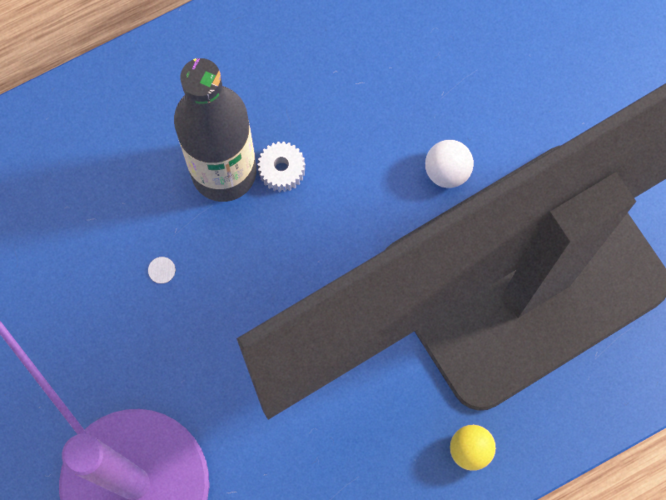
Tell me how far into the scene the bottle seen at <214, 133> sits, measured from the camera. ~3.6ft
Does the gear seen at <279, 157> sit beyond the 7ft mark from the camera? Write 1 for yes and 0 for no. 0
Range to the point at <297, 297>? ~4.0ft
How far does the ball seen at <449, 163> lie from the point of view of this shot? ~3.9ft
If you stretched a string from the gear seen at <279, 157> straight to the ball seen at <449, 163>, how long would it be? ~0.5ft
